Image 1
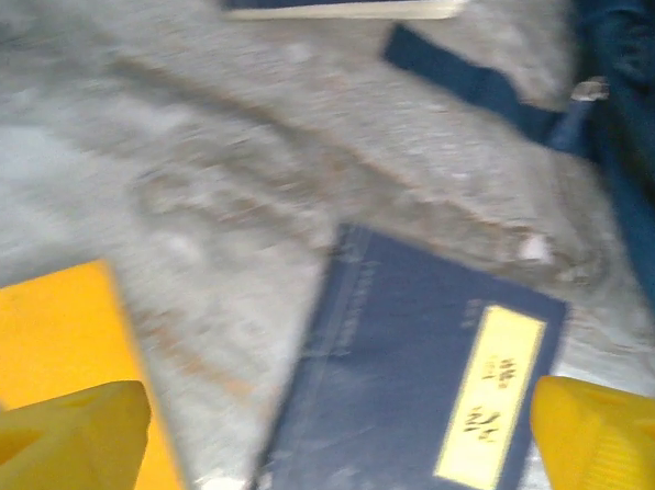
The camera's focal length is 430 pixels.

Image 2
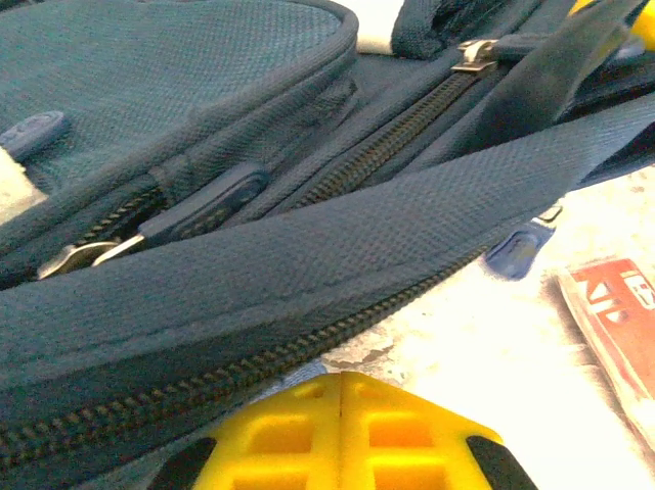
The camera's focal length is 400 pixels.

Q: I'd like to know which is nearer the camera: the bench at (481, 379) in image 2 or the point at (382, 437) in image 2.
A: The point at (382, 437) in image 2.
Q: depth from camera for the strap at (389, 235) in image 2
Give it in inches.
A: Around 2.6 inches.
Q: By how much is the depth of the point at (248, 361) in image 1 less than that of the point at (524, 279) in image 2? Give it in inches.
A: 1.8 inches.
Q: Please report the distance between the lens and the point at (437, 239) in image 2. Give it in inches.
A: Around 2.6 inches.
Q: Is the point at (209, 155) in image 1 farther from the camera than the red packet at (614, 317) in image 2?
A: No.
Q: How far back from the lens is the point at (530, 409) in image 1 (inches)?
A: Around 9.0 inches.
